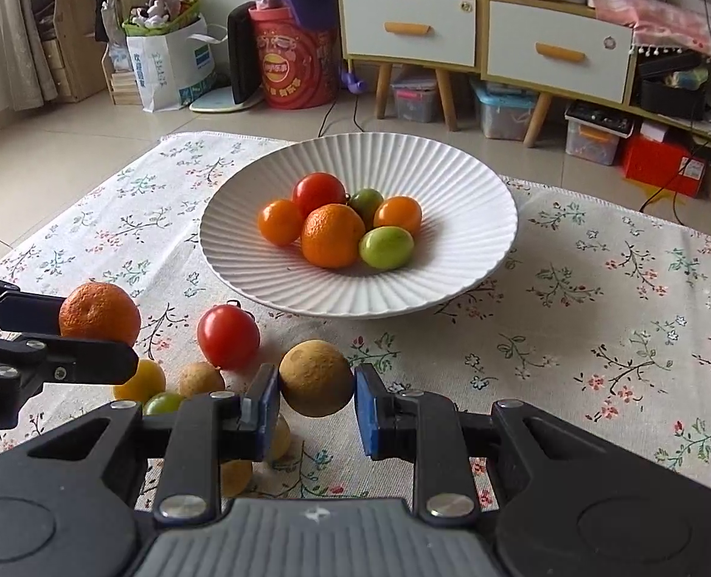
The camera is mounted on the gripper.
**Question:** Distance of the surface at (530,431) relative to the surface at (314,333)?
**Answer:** 18.6 cm

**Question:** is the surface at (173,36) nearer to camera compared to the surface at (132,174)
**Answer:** no

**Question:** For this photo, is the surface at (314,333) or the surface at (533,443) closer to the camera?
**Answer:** the surface at (533,443)

